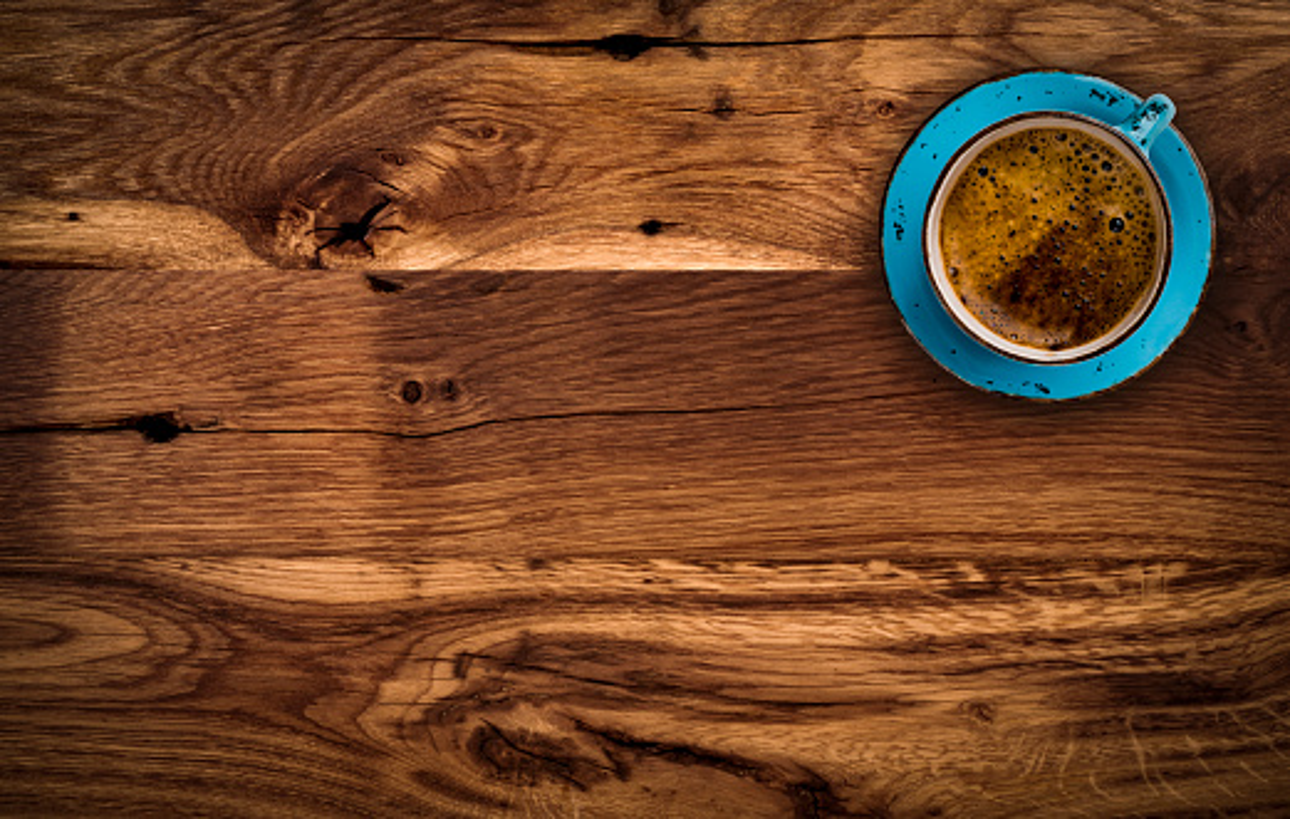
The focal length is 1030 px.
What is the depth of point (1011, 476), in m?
0.503
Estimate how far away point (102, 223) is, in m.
0.515
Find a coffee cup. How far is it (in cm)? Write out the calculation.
Pixel: (1051, 233)
Opposite edges: (974, 337), (1157, 95)
Size in pixels = √((1157 - 974)² + (337 - 95)²) = 303 px
True size ≈ 14.2 cm
Distance = focal length × true size / size in pixels = 1030 × 14.2 / 303 = 48.3 cm
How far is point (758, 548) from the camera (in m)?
0.506
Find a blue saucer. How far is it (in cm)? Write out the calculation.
Pixel: (912, 238)
Opposite edges: (892, 174), (1197, 305)
Size in pixels = √((1197 - 892)² + (305 - 174)²) = 332 px
True size ≈ 15.6 cm
Distance = focal length × true size / size in pixels = 1030 × 15.6 / 332 = 48.4 cm
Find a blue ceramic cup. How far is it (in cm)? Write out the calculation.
Pixel: (1130, 152)
Opposite edges: (966, 332), (1162, 95)
Size in pixels = √((1162 - 966)² + (332 - 95)²) = 308 px
True size ≈ 13.8 cm
Distance = focal length × true size / size in pixels = 1030 × 13.8 / 308 = 46.1 cm
